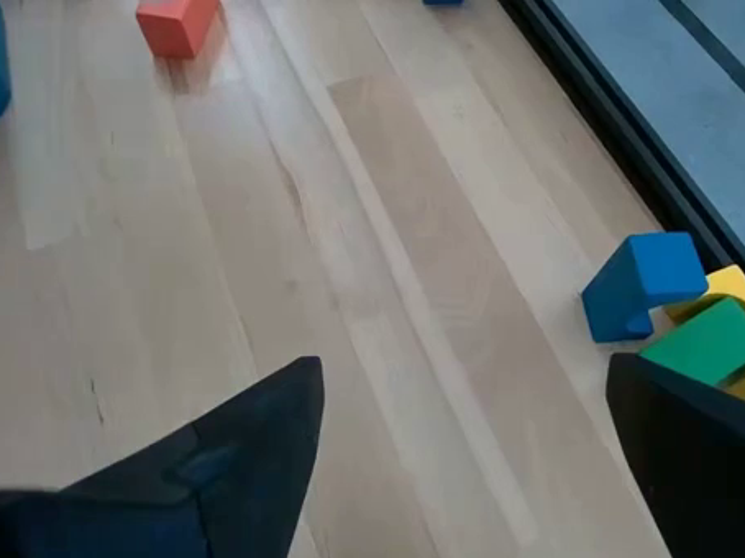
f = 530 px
If the blue block at column 642, row 284 were slid straight up to the top edge of the photo, would it still be in the right half?
yes
If the gripper must avoid moving toward the blue block at column 642, row 284, should it shift left or right in the camera image?
left
